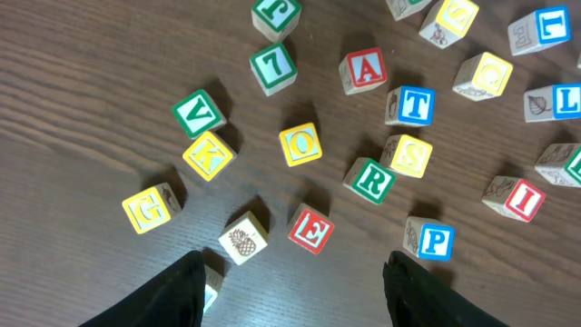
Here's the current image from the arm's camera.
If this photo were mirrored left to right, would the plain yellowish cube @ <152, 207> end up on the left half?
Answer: no
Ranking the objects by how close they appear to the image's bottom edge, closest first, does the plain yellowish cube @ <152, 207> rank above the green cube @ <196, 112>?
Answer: yes
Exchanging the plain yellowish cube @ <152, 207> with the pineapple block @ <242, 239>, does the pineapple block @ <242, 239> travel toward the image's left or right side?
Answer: left
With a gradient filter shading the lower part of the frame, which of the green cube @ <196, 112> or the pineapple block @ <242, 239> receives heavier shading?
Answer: the pineapple block
